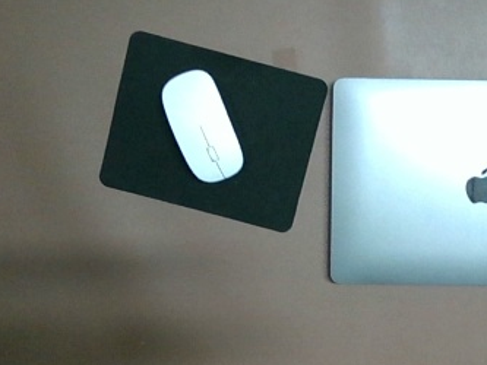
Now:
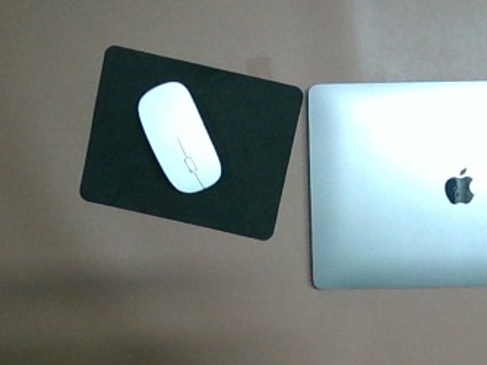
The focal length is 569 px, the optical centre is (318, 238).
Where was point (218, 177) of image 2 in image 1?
[240, 167]
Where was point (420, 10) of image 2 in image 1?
[448, 8]
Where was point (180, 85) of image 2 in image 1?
[205, 73]
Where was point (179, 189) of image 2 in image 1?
[200, 178]
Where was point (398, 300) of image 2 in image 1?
[413, 296]
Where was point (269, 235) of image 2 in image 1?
[288, 228]
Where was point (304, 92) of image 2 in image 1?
[329, 85]
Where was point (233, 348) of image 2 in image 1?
[247, 338]
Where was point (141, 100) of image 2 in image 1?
[164, 86]
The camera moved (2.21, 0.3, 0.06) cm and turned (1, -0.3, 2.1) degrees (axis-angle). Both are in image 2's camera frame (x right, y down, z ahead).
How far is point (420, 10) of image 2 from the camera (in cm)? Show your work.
Match in image 1: (448, 8)
Lens distortion: small
Corrected for the turn = (448, 8) rotated by (-1, 0.3, -2.1) degrees = (442, 15)
Disparity in x = 442 - 420 = 22 px
Pixels from centre = 442 - 318 = 124 px
Depth = (focal length · move right - pixels from centre · move ahead) / disparity = (569 · 2.21 - 124 · 0.06) / 22 = (1257.49 - 7.44) / 22 = 1250.05 / 22 = 56.8 cm
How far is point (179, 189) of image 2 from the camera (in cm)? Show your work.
Match in image 1: (200, 178)
Lens distortion: small
Corrected for the turn = (200, 178) rotated by (-1, 0.3, -2.1) degrees = (201, 192)
Disparity in x = 201 - 179 = 22 px
Pixels from centre = 201 - 318 = -117 px
Depth = (focal length · move right - pixels from centre · move ahead) / disparity = (569 · 2.21 - (-117) · 0.06) / 22 = (1257.49 - (-7.02)) / 22 = 1264.51 / 22 = 57.5 cm
